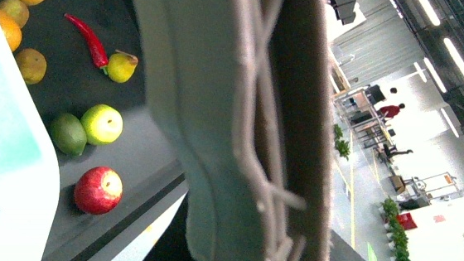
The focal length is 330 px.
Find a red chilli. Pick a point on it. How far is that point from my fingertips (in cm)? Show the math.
Where the fingertips would meet: at (232, 153), depth ≈ 10.2 cm
Red chilli: at (99, 55), depth ≈ 71.9 cm
Ahead = object depth - fingertip depth = 71.9 - 10.2 = 61.7 cm
Right of the fingertips ≈ -23.7 cm
Down from the fingertips ≈ -8.4 cm
Distance = √(ahead² + right² + down²) = √(61.7² + (-23.7)² + (-8.4)²) = 66.6 cm
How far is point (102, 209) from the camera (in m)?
0.514
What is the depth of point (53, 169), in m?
0.223
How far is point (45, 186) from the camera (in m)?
0.218
